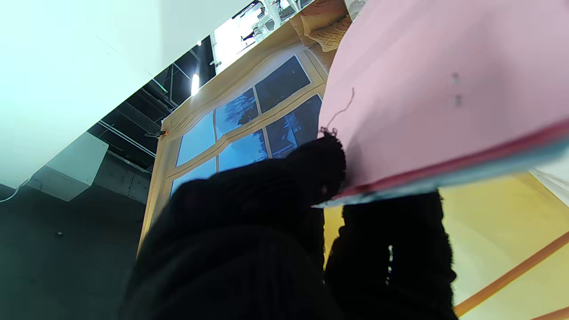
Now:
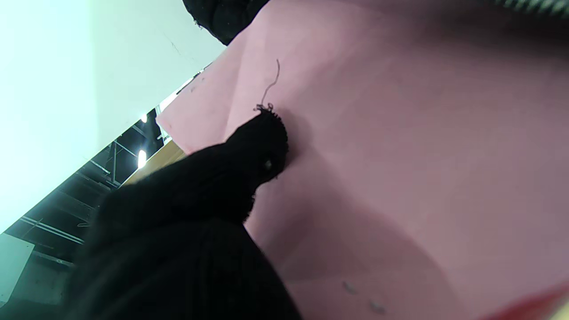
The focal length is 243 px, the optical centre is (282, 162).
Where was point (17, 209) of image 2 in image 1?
[97, 112]
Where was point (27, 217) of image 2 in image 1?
[103, 121]
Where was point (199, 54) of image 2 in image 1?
out of view
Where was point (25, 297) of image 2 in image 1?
[101, 184]
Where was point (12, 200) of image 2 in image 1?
[93, 103]
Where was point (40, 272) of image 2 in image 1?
[113, 167]
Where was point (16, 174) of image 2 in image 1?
[96, 80]
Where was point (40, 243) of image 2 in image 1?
[113, 144]
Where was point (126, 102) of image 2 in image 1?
[191, 21]
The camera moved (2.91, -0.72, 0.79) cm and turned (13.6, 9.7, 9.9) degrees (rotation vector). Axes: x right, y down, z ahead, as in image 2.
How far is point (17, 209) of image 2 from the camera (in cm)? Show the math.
Match in image 1: (97, 112)
Lens distortion: too large to triangulate
Depth ~ 114.8 cm
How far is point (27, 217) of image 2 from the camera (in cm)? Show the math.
Match in image 1: (103, 121)
Lens distortion: small
Corrected for the turn = (103, 121) rotated by (-13.6, -9.7, -9.9) degrees = (29, 218)
Disparity in x = 29 - 27 = 2 px, too small to triangulate
Depth ~ 229.8 cm
